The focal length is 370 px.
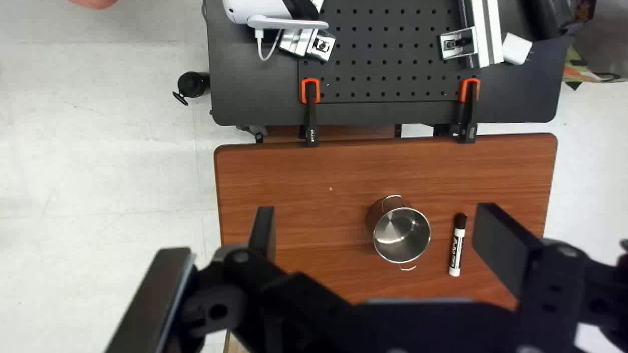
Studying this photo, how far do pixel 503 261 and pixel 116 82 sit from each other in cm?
140.8

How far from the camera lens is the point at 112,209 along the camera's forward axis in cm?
138.8

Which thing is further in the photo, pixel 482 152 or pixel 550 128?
pixel 550 128

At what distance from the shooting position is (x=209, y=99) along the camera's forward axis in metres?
1.315

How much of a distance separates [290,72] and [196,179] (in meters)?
0.912

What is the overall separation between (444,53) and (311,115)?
244 millimetres

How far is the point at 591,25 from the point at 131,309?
139.5 cm

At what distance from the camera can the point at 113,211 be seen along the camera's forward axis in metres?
1.391

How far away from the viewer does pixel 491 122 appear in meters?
0.654

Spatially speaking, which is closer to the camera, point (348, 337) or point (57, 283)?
point (348, 337)

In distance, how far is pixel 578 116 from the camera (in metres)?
1.482

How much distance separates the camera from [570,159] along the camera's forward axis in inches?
60.37

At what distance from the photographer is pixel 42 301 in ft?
4.764

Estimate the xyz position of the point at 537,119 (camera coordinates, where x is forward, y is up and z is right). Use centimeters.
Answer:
(66.5, 10.3, 40.4)

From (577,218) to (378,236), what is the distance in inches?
55.77

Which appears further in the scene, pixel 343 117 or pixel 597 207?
pixel 597 207

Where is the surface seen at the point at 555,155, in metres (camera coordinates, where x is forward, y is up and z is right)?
(0.674, 0.039, 0.441)

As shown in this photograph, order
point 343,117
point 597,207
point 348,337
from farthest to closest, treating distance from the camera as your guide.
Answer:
point 597,207 > point 343,117 > point 348,337

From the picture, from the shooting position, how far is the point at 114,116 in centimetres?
130.3

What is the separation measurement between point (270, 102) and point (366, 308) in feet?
1.793

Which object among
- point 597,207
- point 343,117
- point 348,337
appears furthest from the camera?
point 597,207

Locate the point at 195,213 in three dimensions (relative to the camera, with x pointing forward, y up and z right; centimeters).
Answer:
(142.9, -14.5, -46.1)

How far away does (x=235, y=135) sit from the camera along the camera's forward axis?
4.464 feet
